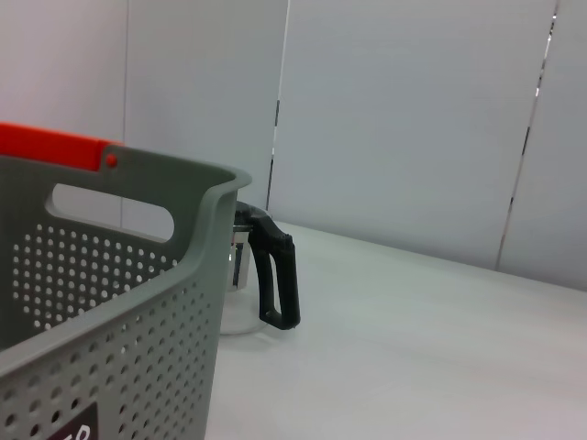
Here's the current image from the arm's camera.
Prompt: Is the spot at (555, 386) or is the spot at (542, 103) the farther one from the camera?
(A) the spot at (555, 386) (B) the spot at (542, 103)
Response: (B)

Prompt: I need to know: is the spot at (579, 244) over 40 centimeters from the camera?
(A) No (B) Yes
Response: (B)

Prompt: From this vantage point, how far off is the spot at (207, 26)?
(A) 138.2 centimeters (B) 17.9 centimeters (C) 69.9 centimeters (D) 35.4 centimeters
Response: (C)

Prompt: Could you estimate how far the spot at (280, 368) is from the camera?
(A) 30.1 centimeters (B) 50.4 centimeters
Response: (B)

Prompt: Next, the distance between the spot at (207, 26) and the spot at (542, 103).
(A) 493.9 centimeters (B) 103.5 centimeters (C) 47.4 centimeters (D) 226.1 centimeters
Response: (C)

